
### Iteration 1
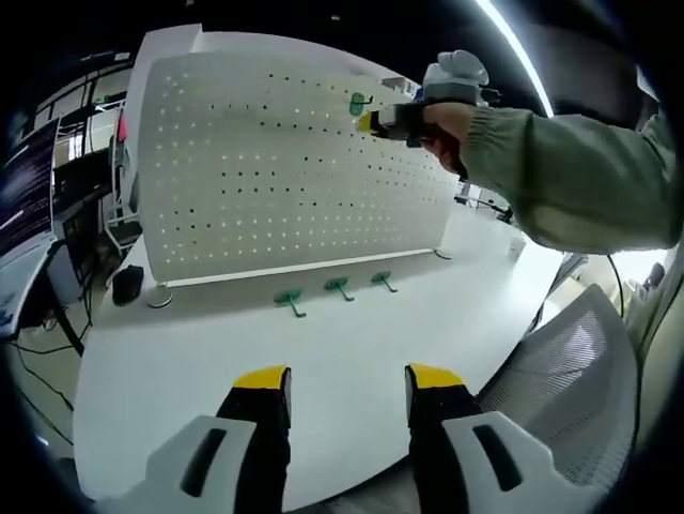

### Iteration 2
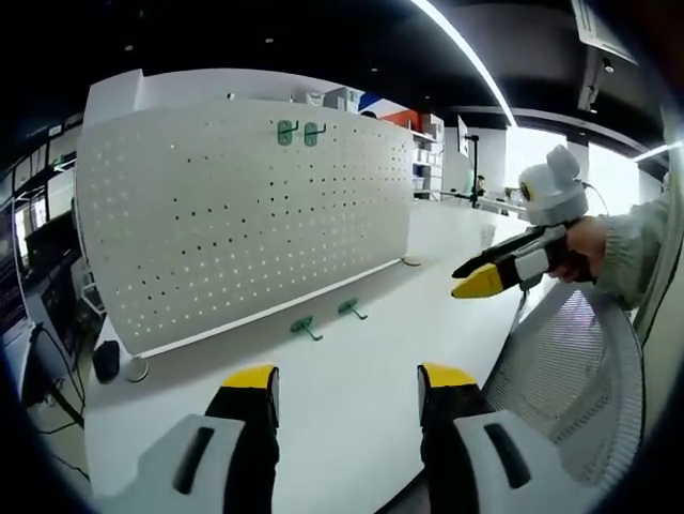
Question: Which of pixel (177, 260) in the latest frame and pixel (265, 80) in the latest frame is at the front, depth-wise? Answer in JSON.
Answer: {"value": "pixel (177, 260) in the latest frame"}

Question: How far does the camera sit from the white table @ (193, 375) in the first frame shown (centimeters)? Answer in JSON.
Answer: {"value_cm": 18.7}

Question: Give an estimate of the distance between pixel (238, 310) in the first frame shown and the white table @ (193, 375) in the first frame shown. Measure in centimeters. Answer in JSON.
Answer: {"value_cm": 12.5}

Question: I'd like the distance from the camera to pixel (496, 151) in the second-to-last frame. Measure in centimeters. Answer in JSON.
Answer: {"value_cm": 13.6}

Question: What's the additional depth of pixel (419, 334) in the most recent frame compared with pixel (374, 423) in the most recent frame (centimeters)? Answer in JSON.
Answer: {"value_cm": 14.2}

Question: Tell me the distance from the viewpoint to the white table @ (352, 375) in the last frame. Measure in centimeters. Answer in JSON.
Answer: {"value_cm": 27.5}

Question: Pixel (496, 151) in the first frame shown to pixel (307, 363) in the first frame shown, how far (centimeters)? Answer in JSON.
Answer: {"value_cm": 28.7}

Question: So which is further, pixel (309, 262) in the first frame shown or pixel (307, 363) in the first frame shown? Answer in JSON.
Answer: {"value": "pixel (309, 262) in the first frame shown"}

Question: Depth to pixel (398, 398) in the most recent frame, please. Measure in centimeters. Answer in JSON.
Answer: {"value_cm": 23.8}

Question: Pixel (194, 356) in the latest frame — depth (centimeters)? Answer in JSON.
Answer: {"value_cm": 27.5}

